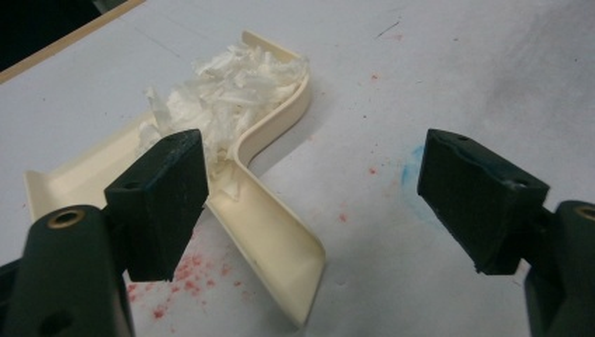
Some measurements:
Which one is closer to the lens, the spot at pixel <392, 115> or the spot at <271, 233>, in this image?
The spot at <271, 233>.
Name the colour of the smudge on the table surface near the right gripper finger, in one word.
Blue
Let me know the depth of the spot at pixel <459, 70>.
Roughly 7.2 inches.
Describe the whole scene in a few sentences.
A cream-coloured plastic scoop or tray with raised edges lies on a pale, stained surface, with a pile of white shredded material in it. Red specks and a bluish smudge mark the surface around it. Two dark gripper fingers reach in from the left and right, open and holding nothing.
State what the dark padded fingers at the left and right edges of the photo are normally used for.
They are normally used for grasping and holding objects.
